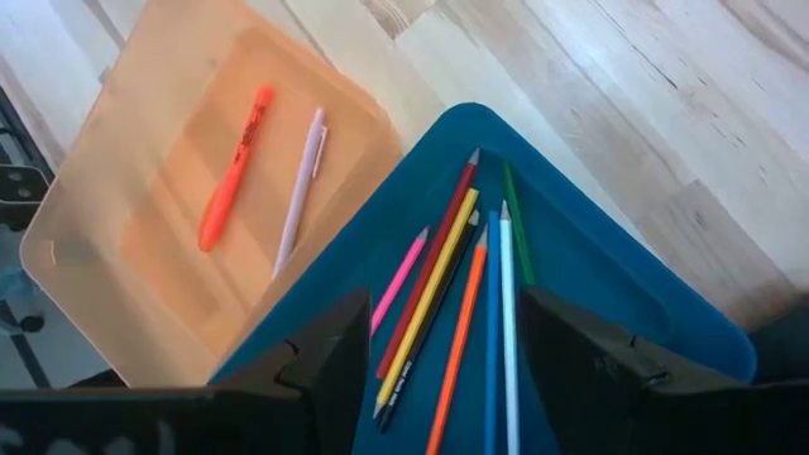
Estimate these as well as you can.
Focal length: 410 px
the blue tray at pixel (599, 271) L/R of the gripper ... right
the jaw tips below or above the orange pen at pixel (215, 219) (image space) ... below
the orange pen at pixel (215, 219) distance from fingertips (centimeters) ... 27.4
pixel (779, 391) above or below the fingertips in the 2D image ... below
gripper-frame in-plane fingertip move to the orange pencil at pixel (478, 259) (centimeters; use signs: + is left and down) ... [-3.7, 5.6]
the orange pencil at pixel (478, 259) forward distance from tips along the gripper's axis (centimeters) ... 14.7
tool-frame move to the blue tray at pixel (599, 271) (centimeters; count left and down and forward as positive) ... [-11.0, 5.7, 13.2]
